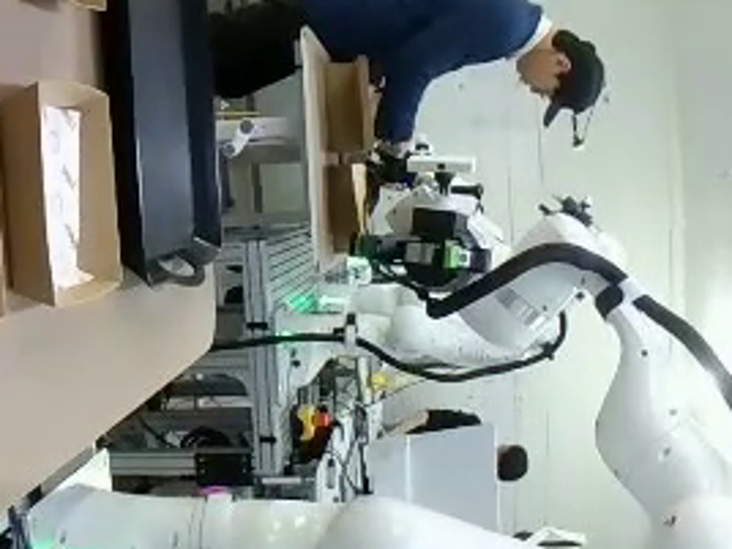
Ranking the spot at pixel x=427, y=473 and the spot at pixel x=266, y=509 by depth, the farther comes out as the spot at pixel x=427, y=473.
The spot at pixel x=654, y=23 and the spot at pixel x=266, y=509 sit about 392 centimetres from each other.
The distance between the lens and the spot at pixel x=629, y=28 is 438 centimetres.
The camera sees the spot at pixel x=656, y=58 at a depth of 438 centimetres.
The distance between the lens and the spot at pixel x=20, y=258 is 59 centimetres.
